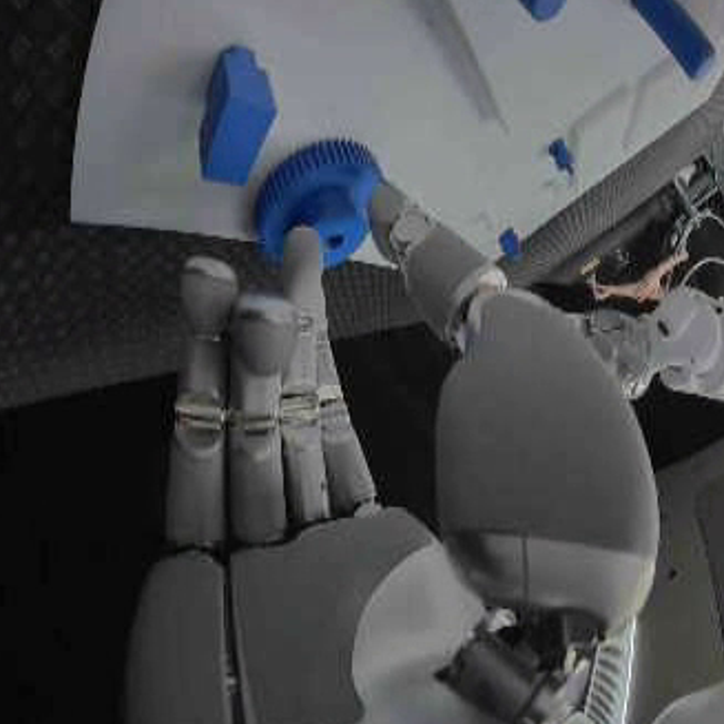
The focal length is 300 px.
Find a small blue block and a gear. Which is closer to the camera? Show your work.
Small blue block: pixel (238, 116), depth ~ 5.4 cm
Gear: pixel (319, 202), depth ~ 11.1 cm
Depths: 5.4 < 11.1
Answer: small blue block
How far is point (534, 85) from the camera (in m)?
0.115
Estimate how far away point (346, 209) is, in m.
0.116
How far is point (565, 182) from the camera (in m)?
0.240
